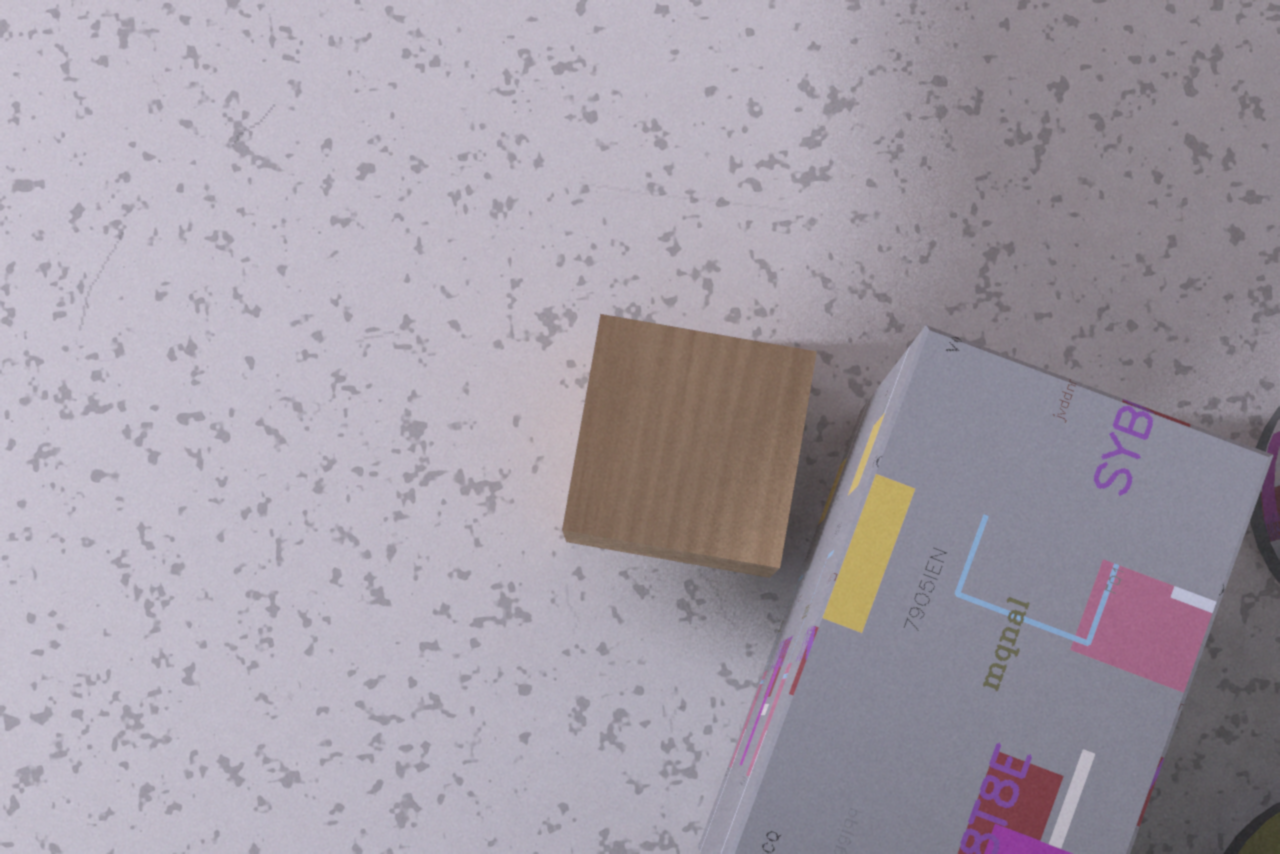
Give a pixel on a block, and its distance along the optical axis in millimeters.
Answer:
(688, 446), 646 millimeters

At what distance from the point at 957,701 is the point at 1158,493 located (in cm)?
5.1

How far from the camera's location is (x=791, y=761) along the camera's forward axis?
534mm

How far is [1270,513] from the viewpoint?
0.669m

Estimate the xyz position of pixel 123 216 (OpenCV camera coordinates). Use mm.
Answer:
(-117, -48, 697)

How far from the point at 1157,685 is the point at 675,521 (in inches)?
5.48

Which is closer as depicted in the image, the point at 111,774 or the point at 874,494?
the point at 874,494

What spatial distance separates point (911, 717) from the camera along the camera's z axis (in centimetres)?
53.5

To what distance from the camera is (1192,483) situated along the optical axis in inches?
21.22

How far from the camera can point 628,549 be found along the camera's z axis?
675 millimetres

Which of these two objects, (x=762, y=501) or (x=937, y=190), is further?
(x=937, y=190)

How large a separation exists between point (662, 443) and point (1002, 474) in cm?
12.3

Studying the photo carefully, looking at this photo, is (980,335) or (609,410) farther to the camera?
(980,335)

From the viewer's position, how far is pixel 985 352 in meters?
0.541

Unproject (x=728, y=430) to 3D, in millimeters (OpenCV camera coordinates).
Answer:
(19, 1, 647)

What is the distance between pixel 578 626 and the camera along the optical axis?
689 millimetres

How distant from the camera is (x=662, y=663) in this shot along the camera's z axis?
2.258ft

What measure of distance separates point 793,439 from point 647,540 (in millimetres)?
37
